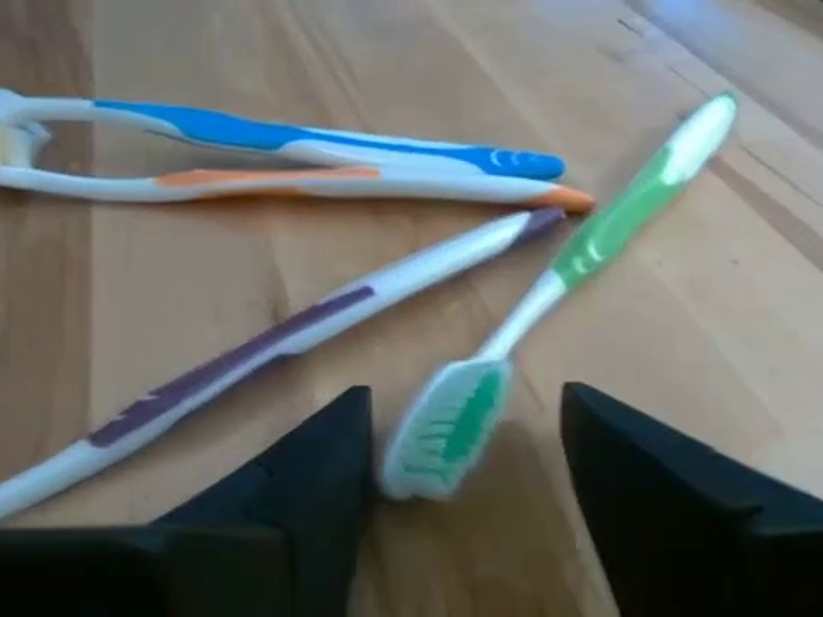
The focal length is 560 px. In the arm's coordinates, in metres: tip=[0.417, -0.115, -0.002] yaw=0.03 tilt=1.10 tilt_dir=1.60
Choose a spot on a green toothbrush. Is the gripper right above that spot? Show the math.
Green toothbrush: at (575, 281)
Spot straight below the gripper: (476, 402)
Error right in the picture ≈ 0.027 m
Error up in the picture ≈ 0.038 m
Picture right, in the arm's axes = (cos(yaw), sin(yaw)) = (cos(0.03), sin(0.03)) = (1.000, 0.030)
Picture up, in the arm's axes = (-sin(yaw), cos(yaw)) = (-0.030, 1.000)
Move = error right · picture right + error up · picture up = 0.027 · (1.000, 0.030) + 0.038 · (-0.030, 1.000) = (0.026, 0.039) m
Goal = tip + move = (0.417, -0.115) + (0.026, 0.039) = (0.443, -0.076) m
Distance to move = √(0.026² + 0.039²) = 0.047 m
Lined up (within 0.02 m)? 0.047 ≥ 0.02, so no
